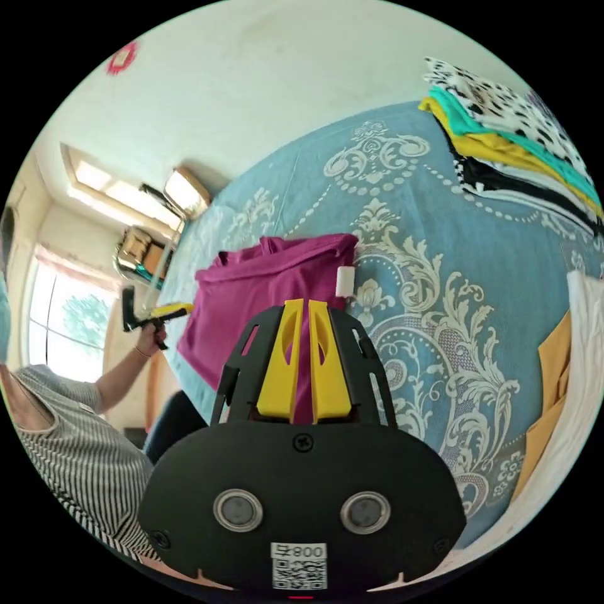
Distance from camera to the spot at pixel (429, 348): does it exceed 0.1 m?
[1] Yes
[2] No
1

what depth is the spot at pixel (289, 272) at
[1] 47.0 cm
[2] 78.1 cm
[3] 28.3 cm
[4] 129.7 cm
3

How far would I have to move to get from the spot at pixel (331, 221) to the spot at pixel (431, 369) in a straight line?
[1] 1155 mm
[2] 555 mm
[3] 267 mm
3

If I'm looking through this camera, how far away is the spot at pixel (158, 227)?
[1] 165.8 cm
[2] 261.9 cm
1

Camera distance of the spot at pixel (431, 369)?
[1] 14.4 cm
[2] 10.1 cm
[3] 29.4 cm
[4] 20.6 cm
1

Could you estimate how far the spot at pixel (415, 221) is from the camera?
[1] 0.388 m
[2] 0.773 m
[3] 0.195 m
3

